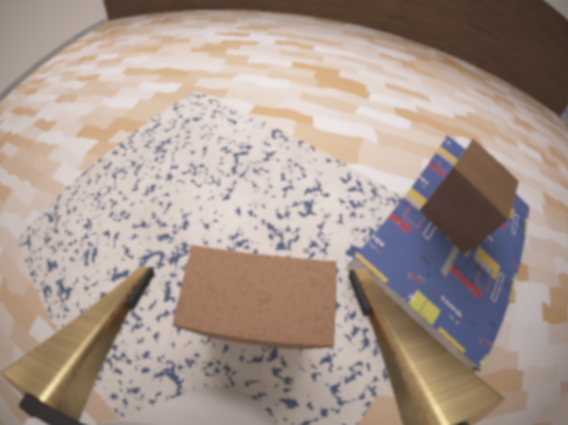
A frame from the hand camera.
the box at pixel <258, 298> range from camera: 9.8 cm
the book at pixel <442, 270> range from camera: 15.9 cm
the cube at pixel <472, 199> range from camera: 13.9 cm
